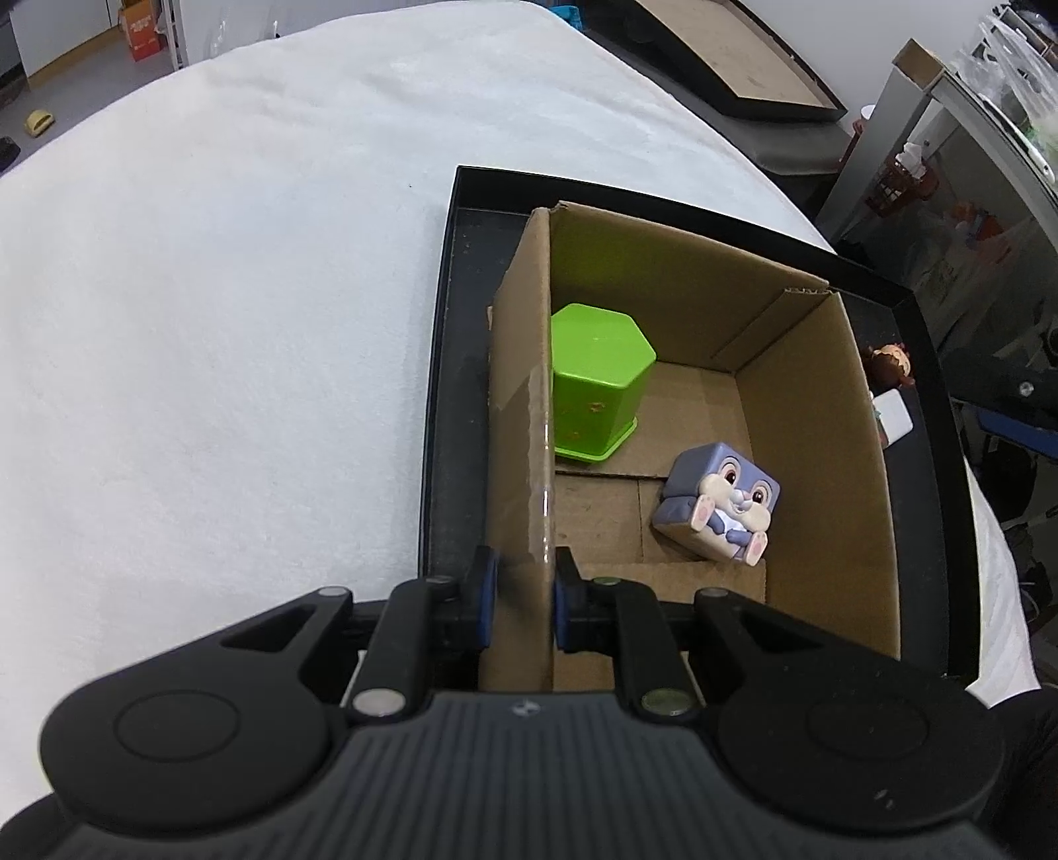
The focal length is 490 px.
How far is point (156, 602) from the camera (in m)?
0.183
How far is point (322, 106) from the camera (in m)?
0.331
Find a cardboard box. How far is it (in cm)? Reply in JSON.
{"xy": [758, 368], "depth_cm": 26.4}
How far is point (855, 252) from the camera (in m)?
0.725
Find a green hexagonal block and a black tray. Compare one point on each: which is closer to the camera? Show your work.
Green hexagonal block: pixel (600, 353), depth: about 19.9 cm
Black tray: pixel (490, 207), depth: about 29.9 cm
Compare the depths: 19.9 < 29.9
Closer to the camera: green hexagonal block
